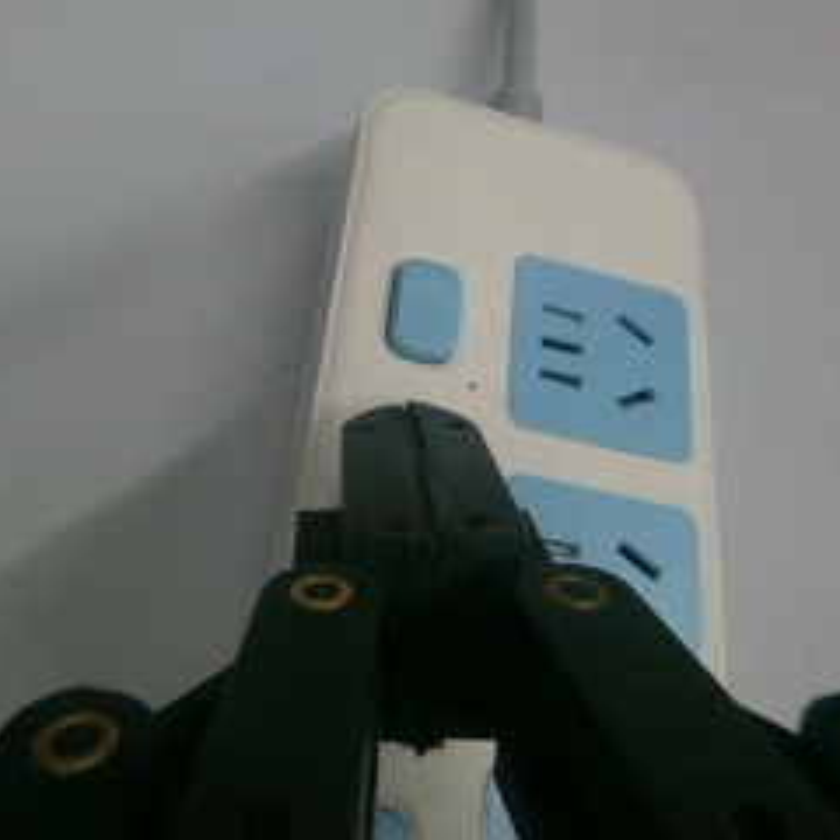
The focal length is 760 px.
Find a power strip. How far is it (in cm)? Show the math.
Position in the image: (509, 292)
Edges: (317, 320), (708, 417)
Apparent size = sqrt((708 - 317)^2 + (417 - 320)^2) = 403 px
Real size ≈ 7.2 cm
Distance = focal length * real size / apparent size = 760 * 7.2 / 403 = 13.6 cm
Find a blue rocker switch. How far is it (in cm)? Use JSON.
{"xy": [421, 327], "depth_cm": 12.7}
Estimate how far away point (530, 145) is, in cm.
15.2
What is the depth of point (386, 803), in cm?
8.6
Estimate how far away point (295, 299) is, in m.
0.16
